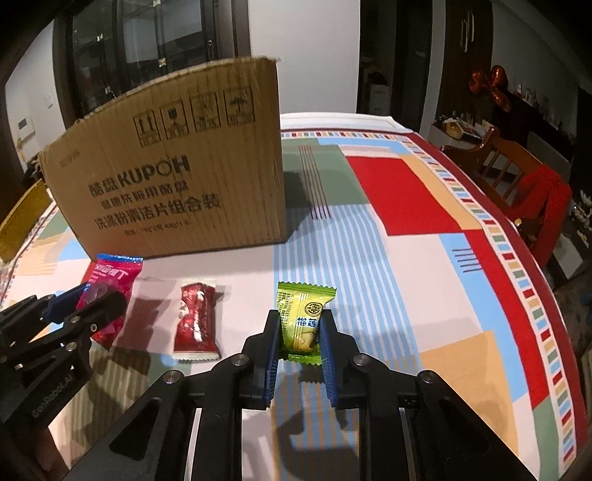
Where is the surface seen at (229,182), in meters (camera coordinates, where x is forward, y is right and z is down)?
(0.148, -0.049, -0.050)

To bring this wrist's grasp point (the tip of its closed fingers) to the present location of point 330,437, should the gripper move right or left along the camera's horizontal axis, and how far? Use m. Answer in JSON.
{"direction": "right", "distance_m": 0.017}

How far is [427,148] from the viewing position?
1.245 ft

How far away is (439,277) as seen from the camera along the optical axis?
0.173m

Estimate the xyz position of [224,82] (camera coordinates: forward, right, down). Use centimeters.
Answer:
(9.7, -4.2, -9.7)

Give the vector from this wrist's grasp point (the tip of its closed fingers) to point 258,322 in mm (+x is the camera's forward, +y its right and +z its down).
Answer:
(25, -30, 11)

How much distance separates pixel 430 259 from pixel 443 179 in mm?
189

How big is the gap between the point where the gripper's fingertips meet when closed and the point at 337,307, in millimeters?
41

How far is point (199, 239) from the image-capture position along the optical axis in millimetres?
183

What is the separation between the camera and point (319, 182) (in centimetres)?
27.4

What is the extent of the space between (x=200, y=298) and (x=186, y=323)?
0.86 inches

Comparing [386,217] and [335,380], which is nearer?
[335,380]

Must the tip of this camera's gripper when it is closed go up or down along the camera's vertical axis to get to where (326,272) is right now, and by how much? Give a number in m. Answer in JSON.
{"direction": "up", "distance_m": 0.022}

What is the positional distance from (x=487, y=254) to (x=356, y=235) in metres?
0.154

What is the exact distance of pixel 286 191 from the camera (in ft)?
0.855

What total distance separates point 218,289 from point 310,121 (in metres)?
0.469

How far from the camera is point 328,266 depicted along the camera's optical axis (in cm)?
18.6

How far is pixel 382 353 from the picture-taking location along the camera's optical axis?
0.444 ft

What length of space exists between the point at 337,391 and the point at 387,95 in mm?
3604

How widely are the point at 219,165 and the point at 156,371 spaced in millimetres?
152

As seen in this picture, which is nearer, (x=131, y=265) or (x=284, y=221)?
(x=131, y=265)

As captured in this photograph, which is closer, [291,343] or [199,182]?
[291,343]

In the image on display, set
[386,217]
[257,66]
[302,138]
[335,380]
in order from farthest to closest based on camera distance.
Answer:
[302,138], [386,217], [257,66], [335,380]

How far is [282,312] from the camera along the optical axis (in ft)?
0.368

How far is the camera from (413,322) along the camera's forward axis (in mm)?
148

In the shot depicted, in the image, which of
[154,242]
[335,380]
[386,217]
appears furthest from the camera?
[386,217]

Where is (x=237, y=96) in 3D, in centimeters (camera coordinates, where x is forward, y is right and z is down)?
(10.5, -3.6, -9.1)
